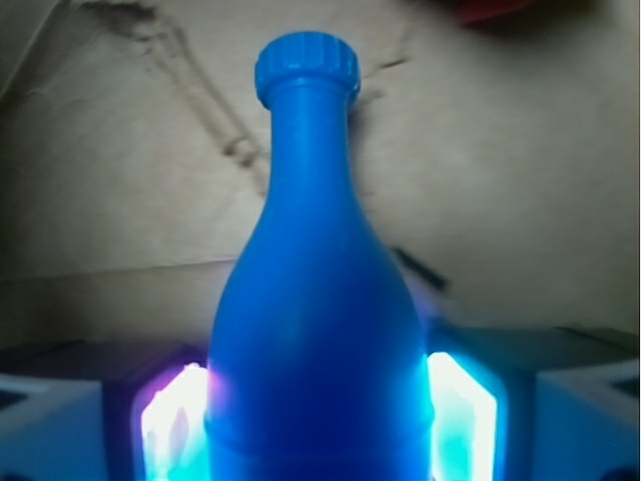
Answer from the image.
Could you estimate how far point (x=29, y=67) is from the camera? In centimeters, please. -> Roughly 7.0cm from the viewpoint.
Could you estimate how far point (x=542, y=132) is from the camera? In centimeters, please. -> Roughly 6.3cm from the viewpoint.
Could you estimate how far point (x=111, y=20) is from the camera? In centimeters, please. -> Roughly 7.0cm from the viewpoint.
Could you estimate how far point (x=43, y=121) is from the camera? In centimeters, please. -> Roughly 7.0cm from the viewpoint.
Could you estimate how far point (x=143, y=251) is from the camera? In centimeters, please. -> Roughly 7.0cm from the viewpoint.
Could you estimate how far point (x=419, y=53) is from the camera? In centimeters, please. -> Roughly 6.5cm from the viewpoint.
